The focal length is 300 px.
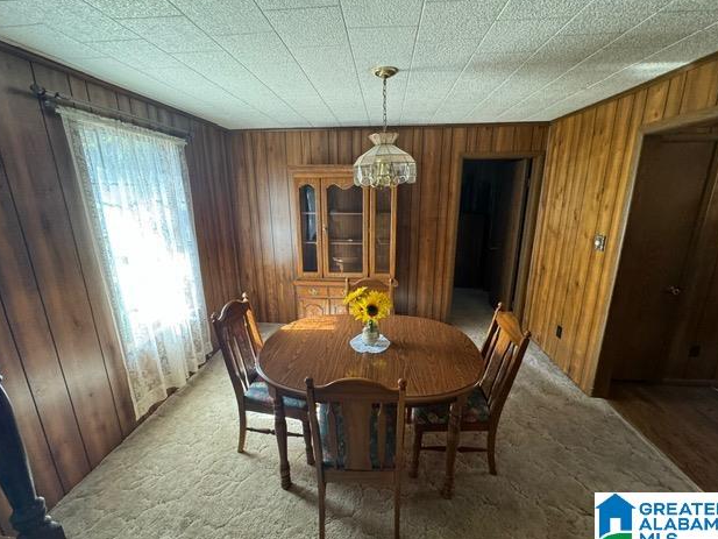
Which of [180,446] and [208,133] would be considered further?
[208,133]

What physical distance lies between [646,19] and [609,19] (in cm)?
15

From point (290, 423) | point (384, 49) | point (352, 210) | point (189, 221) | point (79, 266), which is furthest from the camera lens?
point (352, 210)

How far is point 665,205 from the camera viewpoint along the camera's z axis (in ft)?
7.50

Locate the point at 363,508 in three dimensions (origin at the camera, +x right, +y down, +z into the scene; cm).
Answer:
(3, 126, 160)

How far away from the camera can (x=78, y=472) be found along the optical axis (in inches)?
68.8

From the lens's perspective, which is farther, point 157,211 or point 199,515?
point 157,211

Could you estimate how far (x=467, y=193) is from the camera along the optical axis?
5.09 m

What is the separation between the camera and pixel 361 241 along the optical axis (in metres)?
3.35

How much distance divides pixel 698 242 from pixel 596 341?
1094 millimetres

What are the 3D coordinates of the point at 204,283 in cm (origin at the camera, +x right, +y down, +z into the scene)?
(-152, 13, 297)

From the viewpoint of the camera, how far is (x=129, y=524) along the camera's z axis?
1537mm

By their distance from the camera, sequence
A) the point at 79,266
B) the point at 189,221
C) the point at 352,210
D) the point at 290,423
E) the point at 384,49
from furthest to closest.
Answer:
the point at 352,210
the point at 189,221
the point at 290,423
the point at 79,266
the point at 384,49

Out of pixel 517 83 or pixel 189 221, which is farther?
pixel 189 221

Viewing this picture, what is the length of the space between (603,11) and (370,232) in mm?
2287

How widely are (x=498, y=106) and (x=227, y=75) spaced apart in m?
2.10

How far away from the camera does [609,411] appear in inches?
88.5

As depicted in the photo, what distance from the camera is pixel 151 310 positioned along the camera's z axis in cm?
221

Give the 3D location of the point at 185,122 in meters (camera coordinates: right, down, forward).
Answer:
(-1.55, -1.32, 2.69)

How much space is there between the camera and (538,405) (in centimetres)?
232

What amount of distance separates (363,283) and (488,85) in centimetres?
172

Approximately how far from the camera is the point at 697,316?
2.43 m

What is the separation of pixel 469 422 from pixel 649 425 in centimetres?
154
